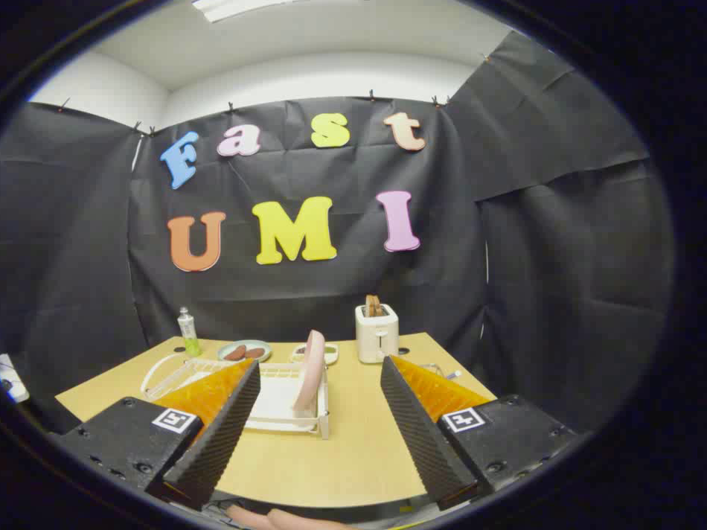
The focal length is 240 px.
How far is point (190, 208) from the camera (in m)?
1.018
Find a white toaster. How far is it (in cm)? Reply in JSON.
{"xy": [377, 327], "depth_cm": 68.5}
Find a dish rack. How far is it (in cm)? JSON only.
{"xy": [274, 417], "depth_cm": 37.3}
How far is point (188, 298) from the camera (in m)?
1.027
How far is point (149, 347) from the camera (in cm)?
99.6
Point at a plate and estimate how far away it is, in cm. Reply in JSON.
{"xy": [251, 345], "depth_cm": 88.6}
